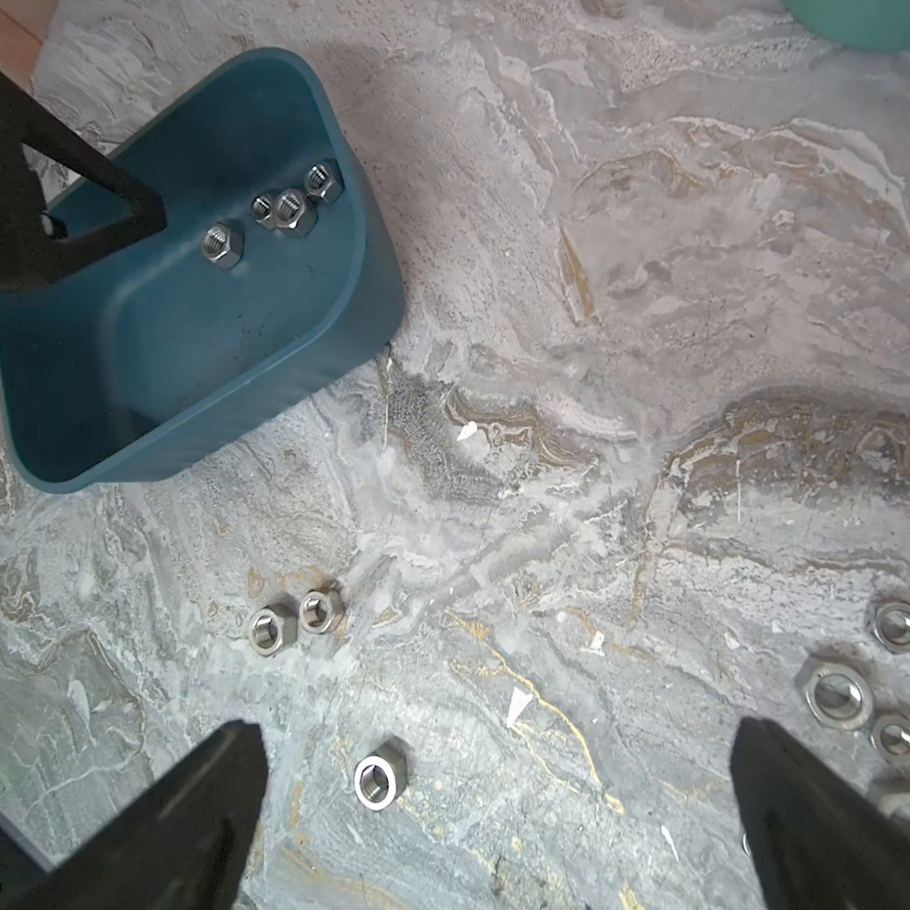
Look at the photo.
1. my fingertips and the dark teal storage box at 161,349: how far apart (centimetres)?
The fingertips are 36.4 centimetres from the dark teal storage box at 161,349.
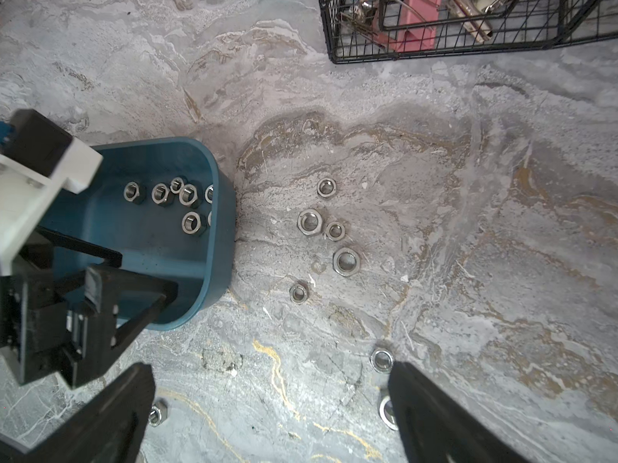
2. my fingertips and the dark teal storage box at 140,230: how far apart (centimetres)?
The fingertips are 28.2 centimetres from the dark teal storage box at 140,230.
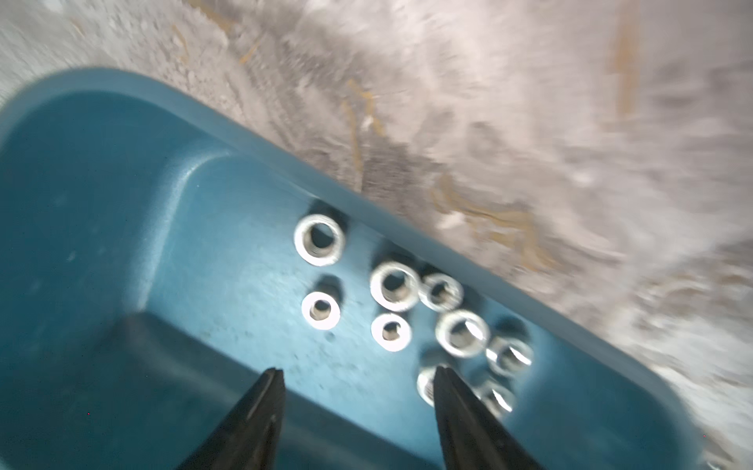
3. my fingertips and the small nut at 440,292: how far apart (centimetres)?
The fingertips are 6.5 centimetres from the small nut at 440,292.
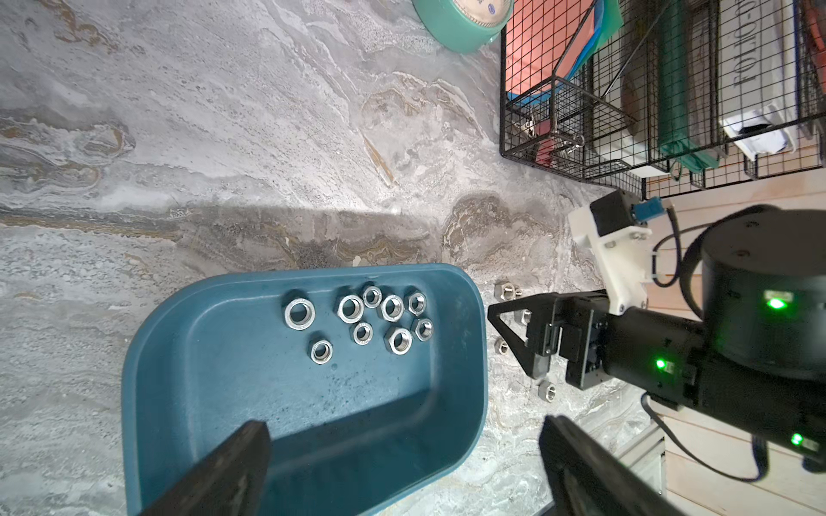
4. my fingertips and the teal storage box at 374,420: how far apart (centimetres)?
The fingertips are 19.8 centimetres from the teal storage box at 374,420.
